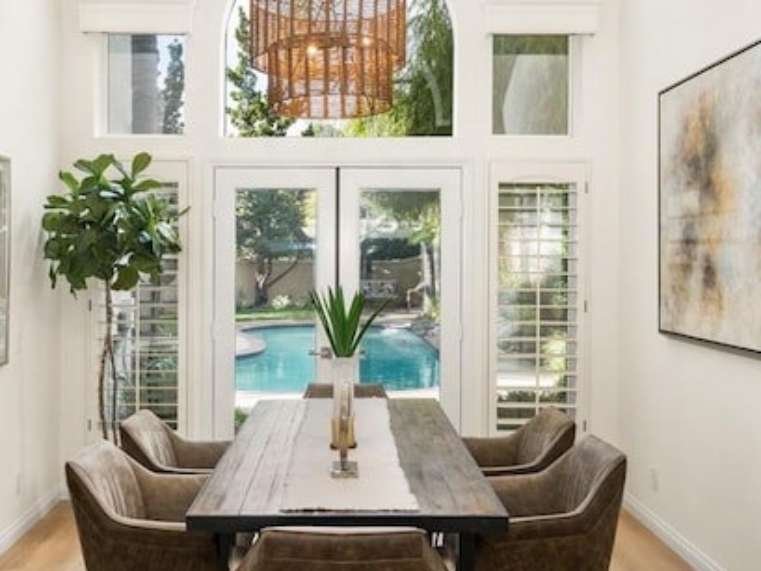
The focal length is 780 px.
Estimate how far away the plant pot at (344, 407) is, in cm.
271.3
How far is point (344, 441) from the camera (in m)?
2.630
